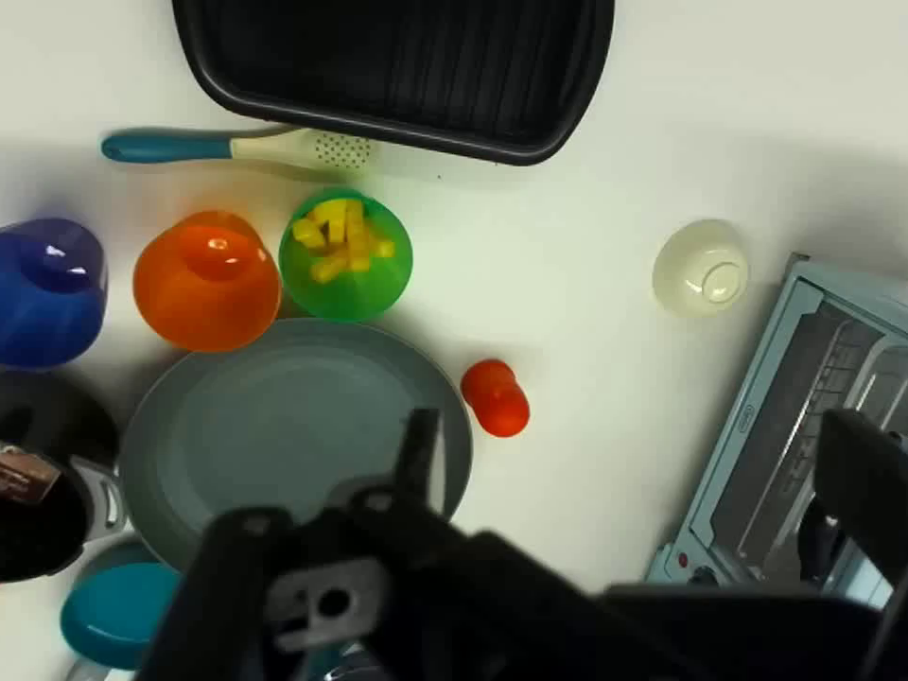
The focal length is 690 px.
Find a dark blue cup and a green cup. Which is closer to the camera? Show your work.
Dark blue cup: at (21, 280), depth ≈ 39.3 cm
Green cup: at (353, 299), depth ≈ 43.6 cm
Depths: 39.3 < 43.6
Answer: dark blue cup
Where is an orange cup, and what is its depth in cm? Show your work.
Pixel: (206, 277)
Opposite edges: (146, 321), (267, 251)
Size in pixels = sqrt((267 - 146)^2 + (321 - 251)^2) = 140 px
Real size ≈ 8.1 cm
Depth = focal length * real size / size in pixels = 690 * 8.1 / 140 = 39.9 cm
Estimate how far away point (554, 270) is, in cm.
53.1
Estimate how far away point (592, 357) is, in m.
0.576
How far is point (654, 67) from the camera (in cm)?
48.2
